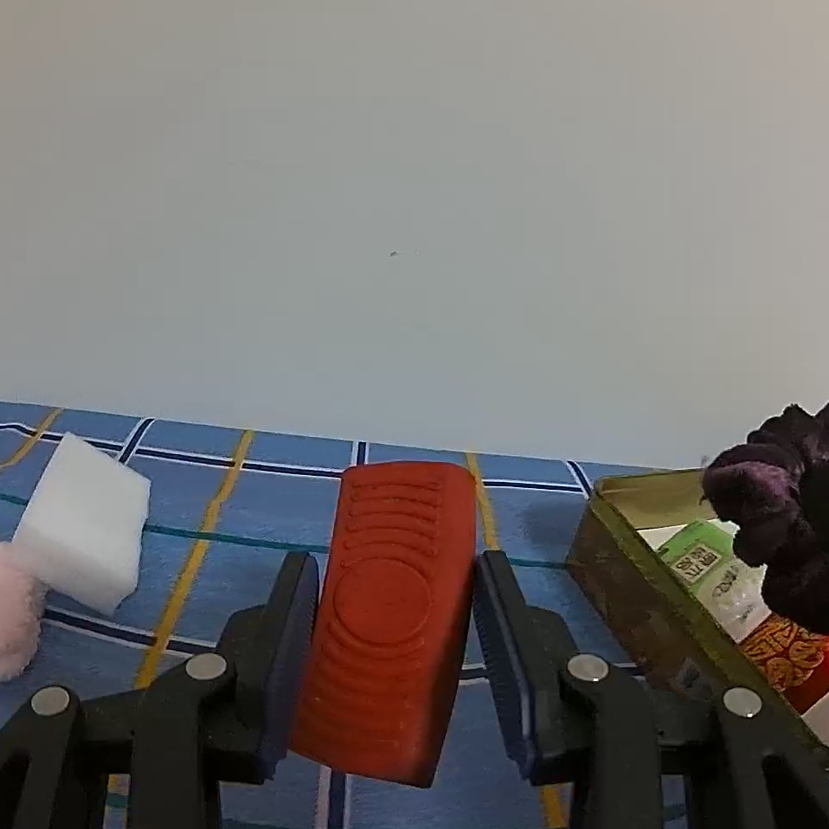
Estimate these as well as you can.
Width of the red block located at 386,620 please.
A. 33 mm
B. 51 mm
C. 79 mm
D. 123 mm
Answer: A.
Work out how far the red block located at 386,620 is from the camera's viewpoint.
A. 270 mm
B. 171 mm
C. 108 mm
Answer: C.
